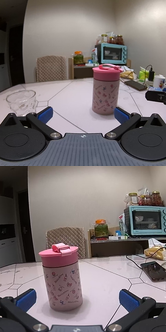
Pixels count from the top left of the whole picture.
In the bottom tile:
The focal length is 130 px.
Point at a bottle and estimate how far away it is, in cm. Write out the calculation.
Pixel: (63, 281)
Edge pixels: (44, 280), (79, 273)
Apparent span = √((79 - 44)² + (280 - 273)²) = 36 px
Real span ≈ 8.0 cm
Depth = focal length · real span / apparent span = 130 · 8.0 / 36 = 28.9 cm
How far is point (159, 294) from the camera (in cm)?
28.7
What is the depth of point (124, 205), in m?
1.335
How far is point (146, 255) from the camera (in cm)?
66.4
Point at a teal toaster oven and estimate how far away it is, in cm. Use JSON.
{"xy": [148, 220], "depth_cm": 111.4}
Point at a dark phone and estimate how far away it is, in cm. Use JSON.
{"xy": [154, 270], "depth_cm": 41.7}
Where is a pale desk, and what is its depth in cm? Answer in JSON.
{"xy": [111, 274], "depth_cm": 48.1}
